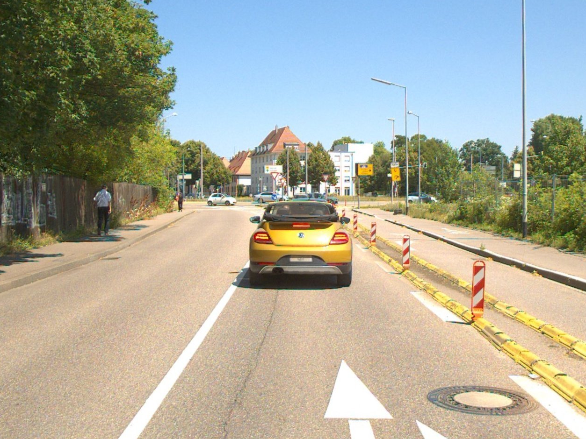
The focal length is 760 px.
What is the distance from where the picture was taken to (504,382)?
647 centimetres

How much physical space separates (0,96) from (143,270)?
4.94m

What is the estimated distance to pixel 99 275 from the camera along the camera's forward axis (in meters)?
15.8

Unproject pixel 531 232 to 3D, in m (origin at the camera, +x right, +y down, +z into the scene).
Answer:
(8.06, 0.42, 25.23)

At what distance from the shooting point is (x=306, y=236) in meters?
12.3

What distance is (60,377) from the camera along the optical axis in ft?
22.3

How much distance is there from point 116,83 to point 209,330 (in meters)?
15.6

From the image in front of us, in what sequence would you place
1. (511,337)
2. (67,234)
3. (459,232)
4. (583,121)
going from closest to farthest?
1. (511,337)
2. (67,234)
3. (459,232)
4. (583,121)

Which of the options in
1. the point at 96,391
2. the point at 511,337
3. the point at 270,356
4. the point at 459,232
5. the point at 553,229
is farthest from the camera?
the point at 459,232

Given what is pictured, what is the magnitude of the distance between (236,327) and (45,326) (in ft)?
7.97

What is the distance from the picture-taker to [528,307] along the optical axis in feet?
36.4

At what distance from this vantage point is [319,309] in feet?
35.1

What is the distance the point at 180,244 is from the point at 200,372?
18.3 meters

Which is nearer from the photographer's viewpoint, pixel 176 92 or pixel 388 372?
pixel 388 372

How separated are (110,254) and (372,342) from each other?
13.6m

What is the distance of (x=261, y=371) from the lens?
683cm

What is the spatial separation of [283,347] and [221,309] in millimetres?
2763

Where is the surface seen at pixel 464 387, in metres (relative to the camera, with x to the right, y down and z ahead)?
(1.42, 1.33, 6.26)

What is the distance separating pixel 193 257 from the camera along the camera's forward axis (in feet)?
65.4

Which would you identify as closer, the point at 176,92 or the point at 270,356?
the point at 270,356

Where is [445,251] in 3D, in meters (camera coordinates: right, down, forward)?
(4.49, 0.90, 22.04)

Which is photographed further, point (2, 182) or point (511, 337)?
point (2, 182)

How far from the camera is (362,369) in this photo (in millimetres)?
6972
